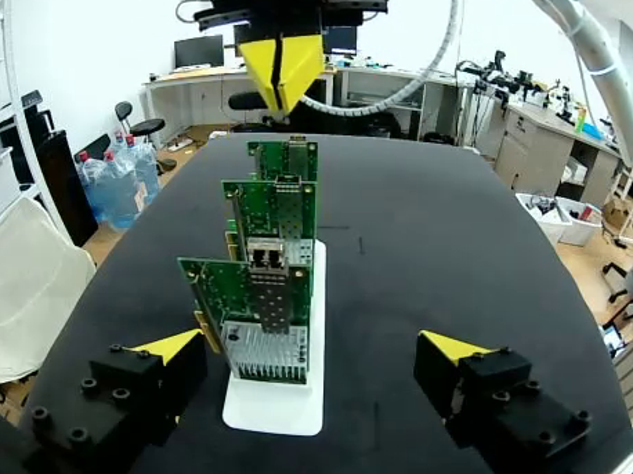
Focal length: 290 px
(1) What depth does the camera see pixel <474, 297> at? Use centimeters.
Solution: 30.3 centimeters.
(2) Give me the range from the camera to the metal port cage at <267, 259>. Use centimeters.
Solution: 11.4 centimeters.
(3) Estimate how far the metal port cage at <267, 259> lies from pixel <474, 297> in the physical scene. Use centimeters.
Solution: 28.7 centimeters.
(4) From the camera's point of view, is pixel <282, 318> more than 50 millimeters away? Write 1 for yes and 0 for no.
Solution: 1
